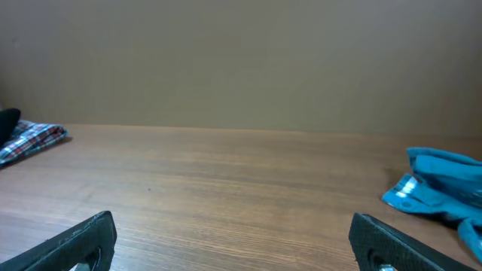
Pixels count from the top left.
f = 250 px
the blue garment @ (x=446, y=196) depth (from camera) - 34.5 centimeters
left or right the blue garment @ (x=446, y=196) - right
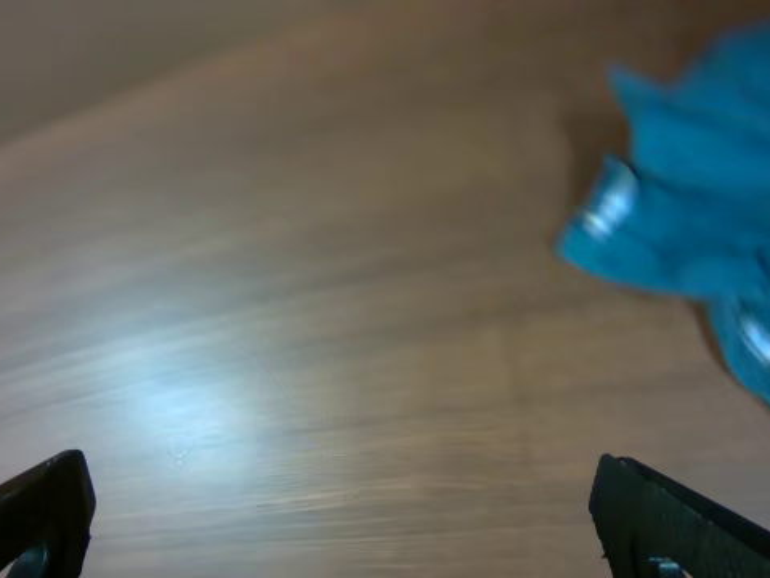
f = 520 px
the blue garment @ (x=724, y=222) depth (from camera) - 29.6 centimeters
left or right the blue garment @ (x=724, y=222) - right
